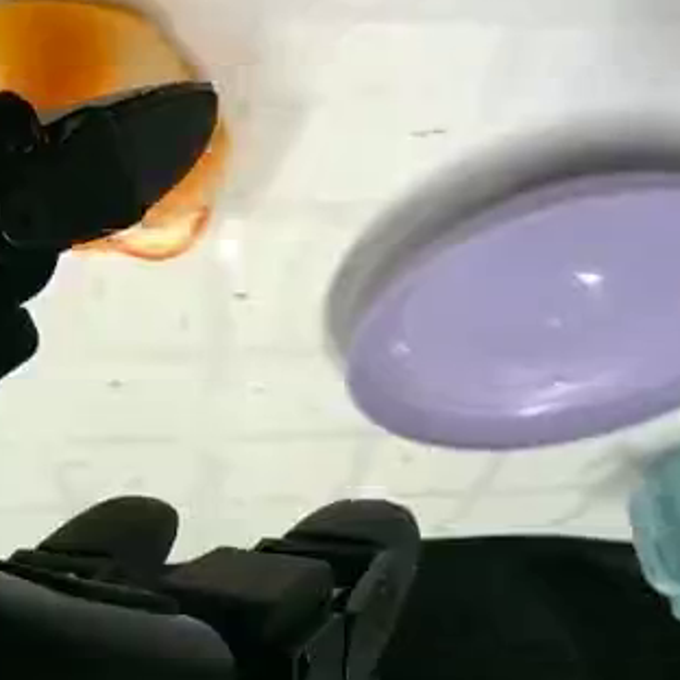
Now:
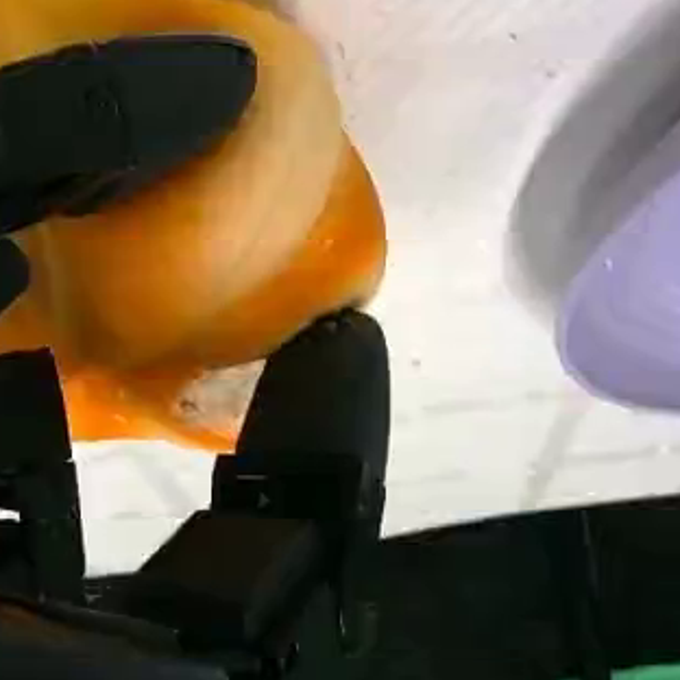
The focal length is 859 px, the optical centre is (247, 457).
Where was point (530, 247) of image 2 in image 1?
[337, 324]
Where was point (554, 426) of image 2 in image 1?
[355, 460]
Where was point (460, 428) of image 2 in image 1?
[289, 453]
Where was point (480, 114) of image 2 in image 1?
[312, 244]
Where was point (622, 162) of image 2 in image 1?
[386, 281]
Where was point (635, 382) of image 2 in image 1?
[396, 418]
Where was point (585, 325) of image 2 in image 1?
[365, 374]
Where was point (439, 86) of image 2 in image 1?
[292, 227]
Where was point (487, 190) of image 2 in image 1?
[314, 286]
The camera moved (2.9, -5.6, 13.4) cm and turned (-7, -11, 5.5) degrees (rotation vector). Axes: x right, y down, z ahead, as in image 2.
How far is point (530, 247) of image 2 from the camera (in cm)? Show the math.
Match in image 1: (337, 324)
Lens distortion: small
Without the rotation = (337, 324) rotated by (7, 11, -5.5) degrees = (495, 189)
Shift in y = 189 - 247 = -58 px
Pixels from centre = 189 - 457 = -268 px
Depth = (focal length * move down - pixels from centre * move ahead) / shift = (859 * (-5.6) - (-268) * 13.4) / (-58) = (-4810.4 - (-3591.2)) / (-58) = -1219.2 / (-58) = 21.0 cm
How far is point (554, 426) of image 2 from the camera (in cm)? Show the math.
Match in image 1: (355, 460)
Lens distortion: small
Without the rotation = (355, 460) rotated by (7, 11, -5.5) degrees = (525, 333)
Shift in y = 333 - 426 = -93 px
Pixels from centre = 333 - 457 = -124 px
Depth = (focal length * move down - pixels from centre * move ahead) / shift = (859 * (-5.6) - (-124) * 13.4) / (-93) = (-4810.4 - (-1661.6)) / (-93) = -3148.8 / (-93) = 33.9 cm
